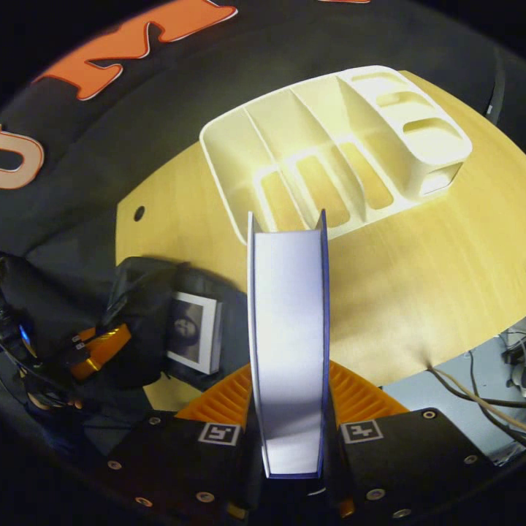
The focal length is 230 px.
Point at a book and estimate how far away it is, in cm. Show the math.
Position in the image: (288, 329)
Edges: (250, 345), (329, 345)
Apparent span = 329 - 250 = 79 px
Real span ≈ 3.7 cm
Distance from the camera = focal length · real span / apparent span = 230 · 3.7 / 79 = 10.8 cm
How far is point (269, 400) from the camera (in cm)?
9.9
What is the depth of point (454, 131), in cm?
19.2
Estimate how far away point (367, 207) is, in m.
0.361
